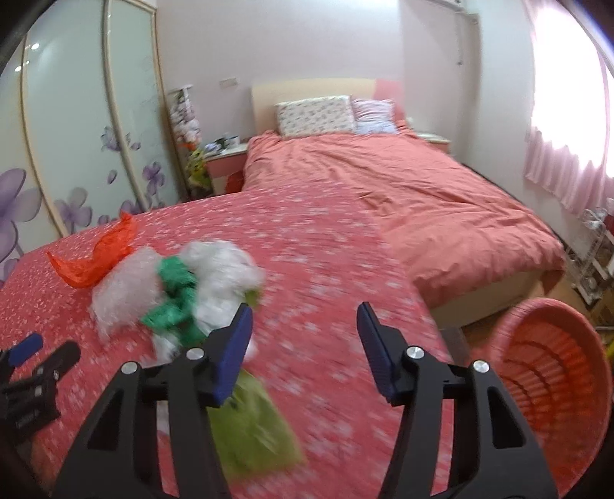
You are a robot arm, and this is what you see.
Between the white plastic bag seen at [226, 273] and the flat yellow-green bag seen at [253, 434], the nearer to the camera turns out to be the flat yellow-green bag.
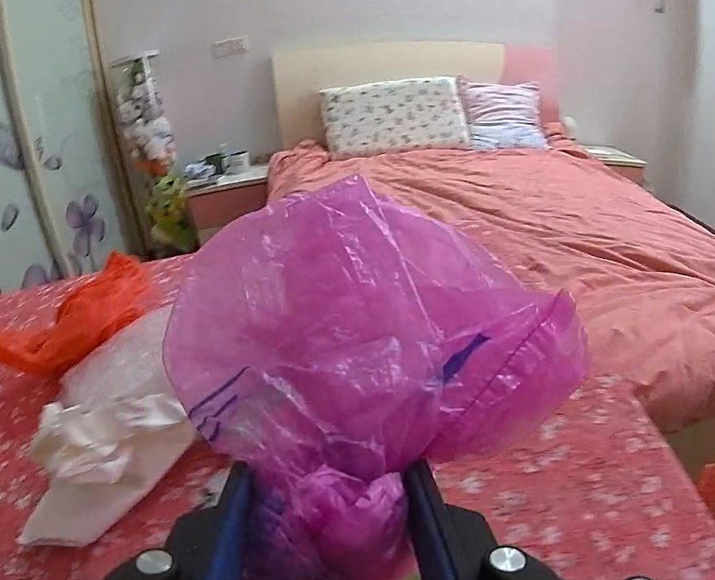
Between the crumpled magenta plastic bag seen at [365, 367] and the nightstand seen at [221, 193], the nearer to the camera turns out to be the crumpled magenta plastic bag.
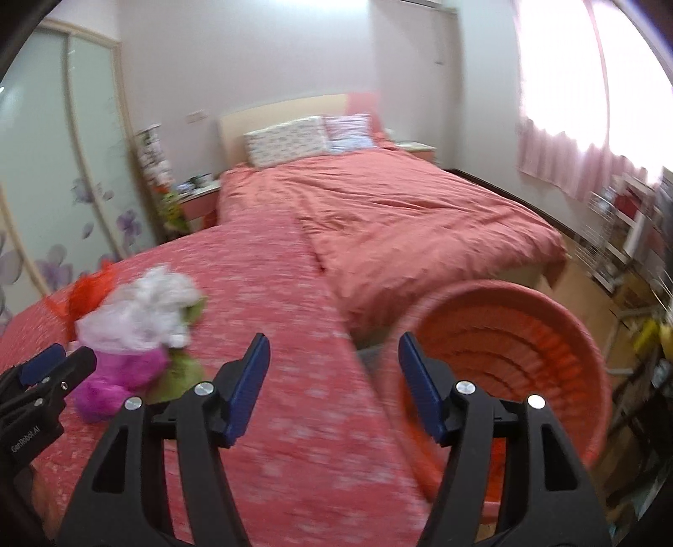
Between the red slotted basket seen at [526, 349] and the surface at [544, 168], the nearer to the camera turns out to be the red slotted basket seen at [526, 349].
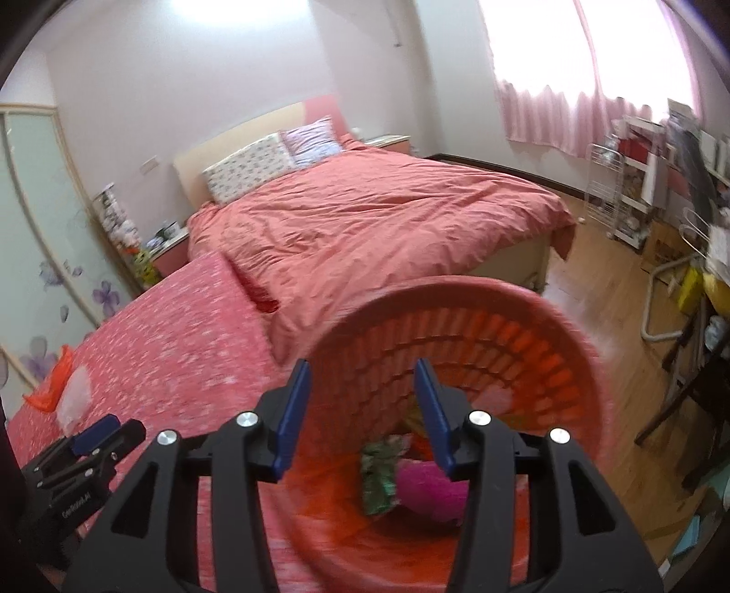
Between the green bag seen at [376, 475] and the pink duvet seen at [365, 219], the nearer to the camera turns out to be the green bag.
